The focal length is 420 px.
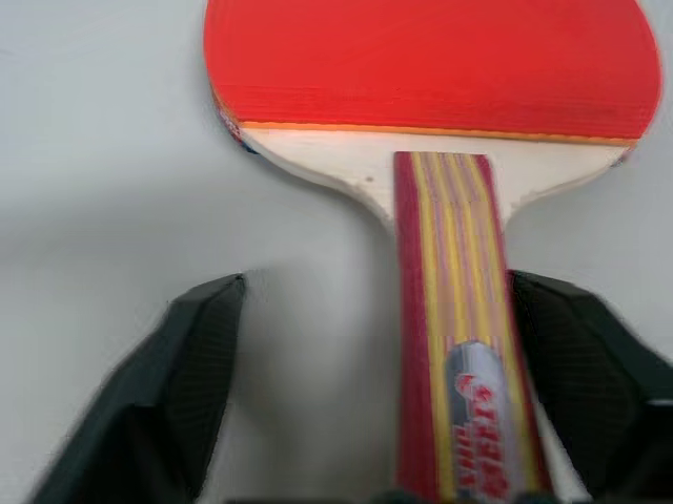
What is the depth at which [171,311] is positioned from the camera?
7.4cm

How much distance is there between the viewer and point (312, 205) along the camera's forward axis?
123mm

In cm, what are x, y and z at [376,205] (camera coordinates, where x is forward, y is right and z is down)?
(10.0, 1.0, -1.2)

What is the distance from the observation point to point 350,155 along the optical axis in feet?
0.343

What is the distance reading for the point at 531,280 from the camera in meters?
0.089

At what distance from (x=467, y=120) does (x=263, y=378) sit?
0.280 feet

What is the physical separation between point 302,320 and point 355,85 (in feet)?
0.212

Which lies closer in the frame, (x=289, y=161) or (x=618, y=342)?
(x=618, y=342)

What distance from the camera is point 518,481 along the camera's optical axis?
6.8cm

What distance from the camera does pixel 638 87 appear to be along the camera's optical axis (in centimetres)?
11.9

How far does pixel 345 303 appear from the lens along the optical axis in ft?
0.357

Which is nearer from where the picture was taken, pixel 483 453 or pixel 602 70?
pixel 483 453

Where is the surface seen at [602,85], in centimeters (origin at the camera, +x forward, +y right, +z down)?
(11.8, 7.7, -4.9)

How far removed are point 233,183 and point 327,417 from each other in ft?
0.233

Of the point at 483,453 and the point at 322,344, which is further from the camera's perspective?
the point at 322,344

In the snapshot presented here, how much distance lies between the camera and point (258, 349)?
4.00 inches

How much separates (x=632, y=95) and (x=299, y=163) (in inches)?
3.88

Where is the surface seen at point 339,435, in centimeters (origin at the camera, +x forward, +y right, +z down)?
(9.3, 0.1, 4.1)

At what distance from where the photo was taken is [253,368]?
99 mm

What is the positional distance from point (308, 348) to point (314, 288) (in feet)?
0.054

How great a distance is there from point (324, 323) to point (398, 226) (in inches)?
1.23
